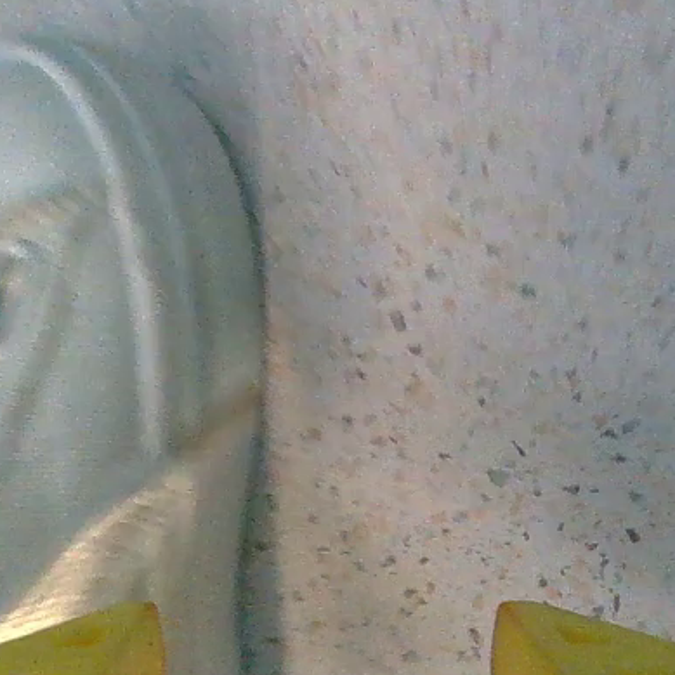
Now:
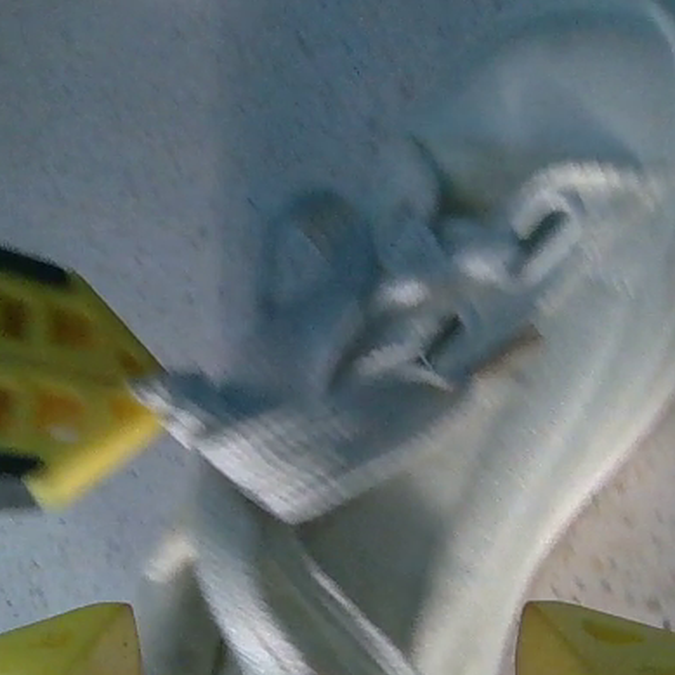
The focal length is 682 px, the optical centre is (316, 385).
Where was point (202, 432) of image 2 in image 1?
moved
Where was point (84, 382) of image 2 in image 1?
out of view
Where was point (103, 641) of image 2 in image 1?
on the gripper
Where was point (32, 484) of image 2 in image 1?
out of view
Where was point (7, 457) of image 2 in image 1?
out of view
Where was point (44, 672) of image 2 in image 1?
on the gripper
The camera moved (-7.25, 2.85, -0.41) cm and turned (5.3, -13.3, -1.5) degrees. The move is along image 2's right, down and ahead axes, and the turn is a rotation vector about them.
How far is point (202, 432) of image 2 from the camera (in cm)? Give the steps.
Match in image 1: it moved, so can't triangulate
Estimated depth ~ 13.4 cm
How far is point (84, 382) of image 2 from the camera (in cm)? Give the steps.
Match in image 1: out of view, so can't triangulate
Estimated depth ~ 14.8 cm
